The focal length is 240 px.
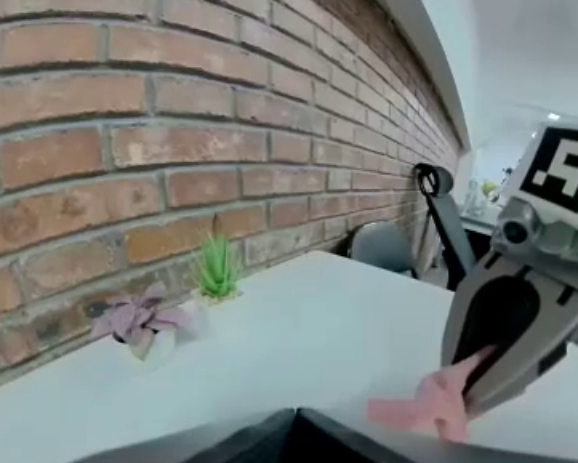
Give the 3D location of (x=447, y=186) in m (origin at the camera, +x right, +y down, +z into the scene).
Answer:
(0.744, -0.244, 1.052)

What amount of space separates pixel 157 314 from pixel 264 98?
0.352 m

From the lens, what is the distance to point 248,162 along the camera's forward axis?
38.1 cm

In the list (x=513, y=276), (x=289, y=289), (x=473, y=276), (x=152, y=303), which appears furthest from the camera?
(x=289, y=289)

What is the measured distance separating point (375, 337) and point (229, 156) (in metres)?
0.315

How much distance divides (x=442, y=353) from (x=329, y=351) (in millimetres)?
124

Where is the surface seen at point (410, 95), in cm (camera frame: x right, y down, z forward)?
(47.4, -56.8, 89.5)

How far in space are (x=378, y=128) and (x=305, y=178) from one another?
1.274ft

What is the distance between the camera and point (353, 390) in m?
0.181

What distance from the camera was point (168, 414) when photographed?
148mm

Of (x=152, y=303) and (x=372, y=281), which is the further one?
(x=372, y=281)

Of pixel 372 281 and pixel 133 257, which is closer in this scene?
pixel 133 257

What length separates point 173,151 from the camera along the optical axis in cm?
28.8

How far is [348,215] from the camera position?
0.657m

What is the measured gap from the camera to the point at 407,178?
1.027 meters

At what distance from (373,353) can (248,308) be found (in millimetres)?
173

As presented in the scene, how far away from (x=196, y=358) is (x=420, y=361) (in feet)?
0.795

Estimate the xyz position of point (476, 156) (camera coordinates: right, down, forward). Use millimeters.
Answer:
(1966, -905, 2244)

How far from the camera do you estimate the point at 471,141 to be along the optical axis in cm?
195.7

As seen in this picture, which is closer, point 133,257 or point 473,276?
point 473,276

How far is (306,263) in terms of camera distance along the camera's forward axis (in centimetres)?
47.4

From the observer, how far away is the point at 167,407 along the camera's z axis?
6.06 inches

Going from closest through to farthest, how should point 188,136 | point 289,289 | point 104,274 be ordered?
point 104,274 → point 188,136 → point 289,289
